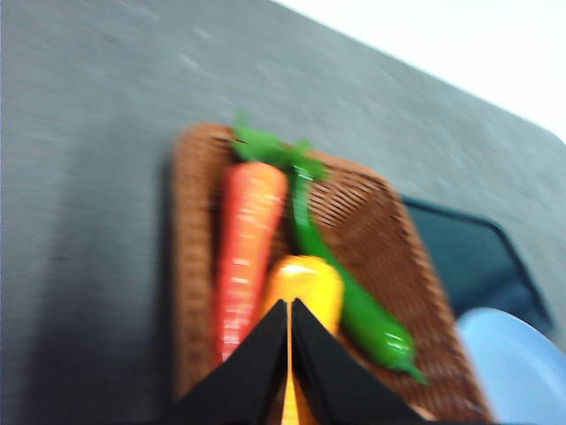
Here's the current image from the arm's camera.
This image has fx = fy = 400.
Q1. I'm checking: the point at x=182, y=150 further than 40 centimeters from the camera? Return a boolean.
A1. False

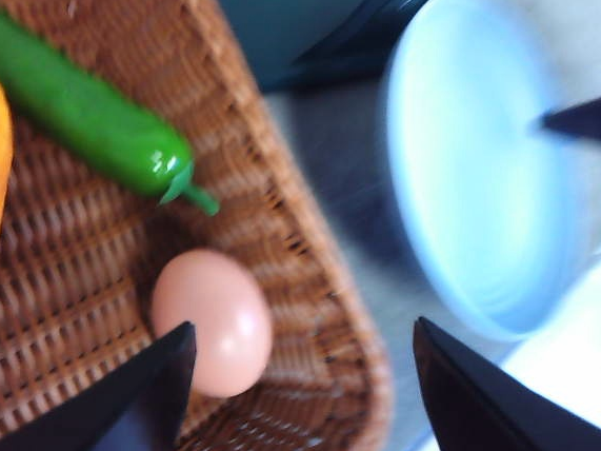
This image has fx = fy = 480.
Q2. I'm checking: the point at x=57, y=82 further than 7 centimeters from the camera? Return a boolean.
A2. True

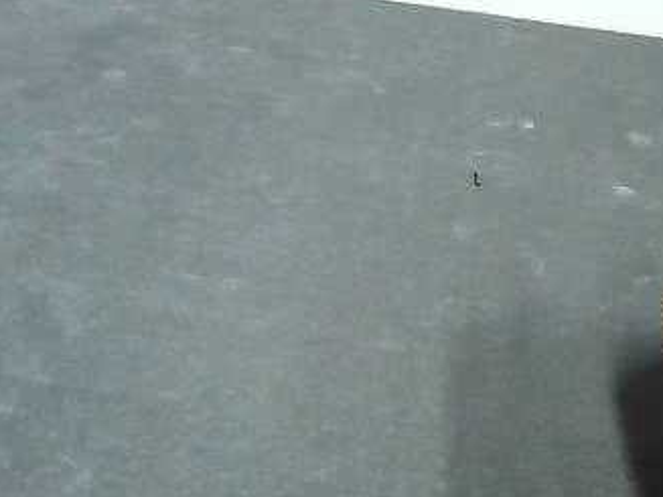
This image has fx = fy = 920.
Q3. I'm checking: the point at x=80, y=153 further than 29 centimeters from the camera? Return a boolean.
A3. True

